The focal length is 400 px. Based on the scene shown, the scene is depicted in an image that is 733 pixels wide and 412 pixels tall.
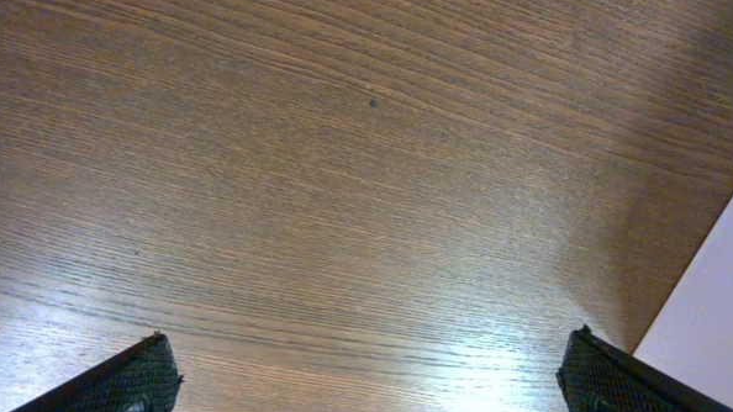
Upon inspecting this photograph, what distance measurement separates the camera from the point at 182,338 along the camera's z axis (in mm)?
243

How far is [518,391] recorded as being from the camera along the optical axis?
273 mm

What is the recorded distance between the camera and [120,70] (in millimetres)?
197

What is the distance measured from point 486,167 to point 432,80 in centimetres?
5.6

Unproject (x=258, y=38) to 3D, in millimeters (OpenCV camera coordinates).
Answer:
(-52, -81, 196)

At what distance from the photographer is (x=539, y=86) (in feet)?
0.69

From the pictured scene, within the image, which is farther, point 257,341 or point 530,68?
point 257,341

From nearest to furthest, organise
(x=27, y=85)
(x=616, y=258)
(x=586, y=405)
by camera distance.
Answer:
(x=586, y=405), (x=27, y=85), (x=616, y=258)

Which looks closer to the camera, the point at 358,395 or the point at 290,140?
the point at 290,140

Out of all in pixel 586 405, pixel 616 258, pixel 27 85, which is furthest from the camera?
pixel 616 258

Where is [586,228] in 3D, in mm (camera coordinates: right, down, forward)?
(133, 14, 238)

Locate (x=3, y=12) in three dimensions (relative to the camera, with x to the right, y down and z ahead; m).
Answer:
(-0.166, -0.088, 0.187)

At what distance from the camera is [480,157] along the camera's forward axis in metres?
0.22

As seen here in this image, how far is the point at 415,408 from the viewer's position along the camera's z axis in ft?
0.89

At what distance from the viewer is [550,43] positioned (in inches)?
8.09

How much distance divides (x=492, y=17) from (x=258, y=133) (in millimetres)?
133

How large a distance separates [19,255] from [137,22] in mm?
144

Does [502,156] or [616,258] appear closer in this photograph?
[502,156]

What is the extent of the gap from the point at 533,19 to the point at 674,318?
203 mm

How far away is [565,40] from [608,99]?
1.64 inches

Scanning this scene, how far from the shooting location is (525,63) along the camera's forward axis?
8.17 inches

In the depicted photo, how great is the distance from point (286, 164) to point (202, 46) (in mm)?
69

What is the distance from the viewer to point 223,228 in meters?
0.22
